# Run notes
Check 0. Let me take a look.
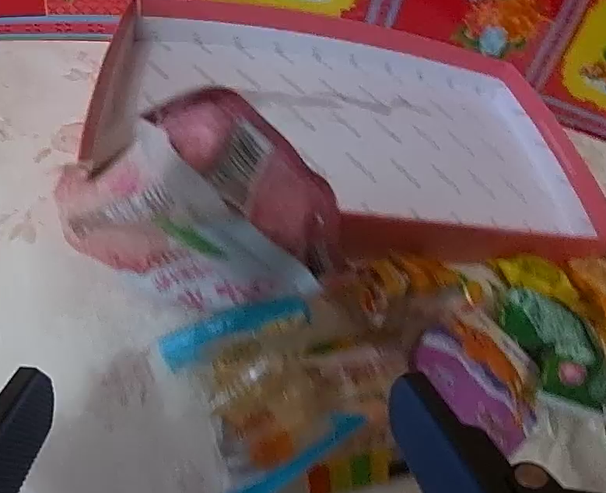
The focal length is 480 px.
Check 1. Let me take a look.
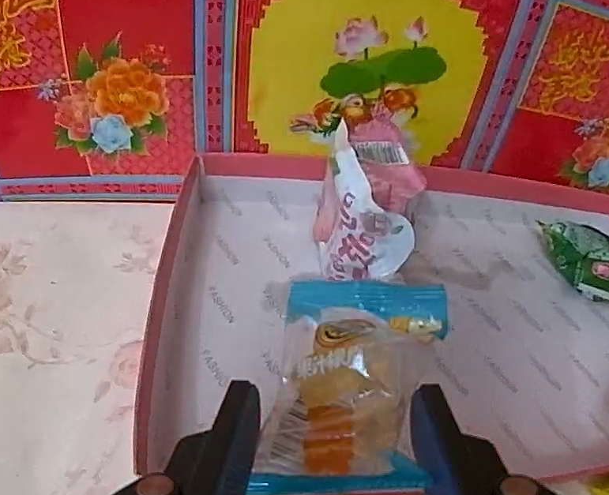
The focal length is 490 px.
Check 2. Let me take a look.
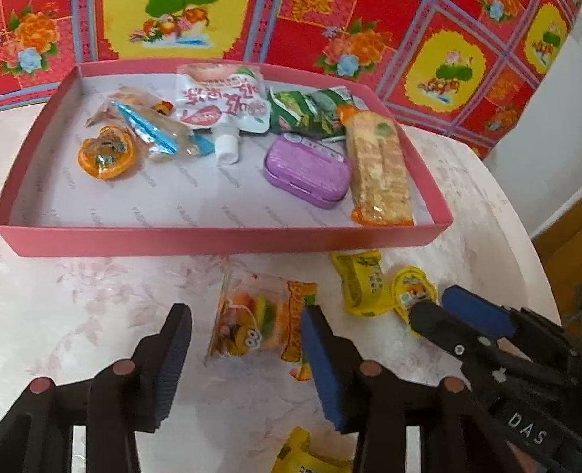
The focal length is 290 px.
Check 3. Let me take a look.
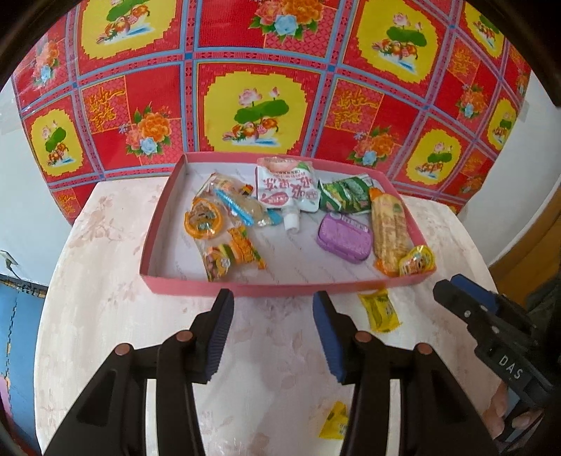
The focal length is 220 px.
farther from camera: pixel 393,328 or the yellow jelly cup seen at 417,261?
the yellow jelly cup seen at 417,261
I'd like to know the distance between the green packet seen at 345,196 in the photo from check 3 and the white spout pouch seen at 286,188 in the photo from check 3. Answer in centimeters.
around 6.4 cm
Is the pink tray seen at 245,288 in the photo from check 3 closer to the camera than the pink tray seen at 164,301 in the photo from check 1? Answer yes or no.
yes
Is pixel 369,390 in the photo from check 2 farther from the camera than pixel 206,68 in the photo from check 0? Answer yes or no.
no
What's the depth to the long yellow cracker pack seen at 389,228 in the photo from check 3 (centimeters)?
around 20.5 cm
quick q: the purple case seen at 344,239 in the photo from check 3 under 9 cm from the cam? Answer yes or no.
no
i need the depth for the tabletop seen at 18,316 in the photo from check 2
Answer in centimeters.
around 9.5 cm
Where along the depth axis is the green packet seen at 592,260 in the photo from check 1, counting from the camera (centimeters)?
around 22.4 cm
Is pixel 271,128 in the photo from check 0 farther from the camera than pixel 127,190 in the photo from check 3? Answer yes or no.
no
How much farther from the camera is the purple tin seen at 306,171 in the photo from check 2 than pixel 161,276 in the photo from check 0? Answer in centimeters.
4.7 cm
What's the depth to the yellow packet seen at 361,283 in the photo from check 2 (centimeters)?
around 15.3 cm
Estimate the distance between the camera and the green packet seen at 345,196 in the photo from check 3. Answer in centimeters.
around 21.4 cm
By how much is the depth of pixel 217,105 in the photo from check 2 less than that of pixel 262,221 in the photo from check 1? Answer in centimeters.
7.9 cm
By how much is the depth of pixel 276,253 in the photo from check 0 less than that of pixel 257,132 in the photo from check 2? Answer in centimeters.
9.0 cm
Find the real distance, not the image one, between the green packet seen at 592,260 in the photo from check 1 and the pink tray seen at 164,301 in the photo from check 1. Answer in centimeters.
around 21.4 cm
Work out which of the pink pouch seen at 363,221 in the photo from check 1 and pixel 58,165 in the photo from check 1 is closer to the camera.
the pink pouch seen at 363,221 in the photo from check 1
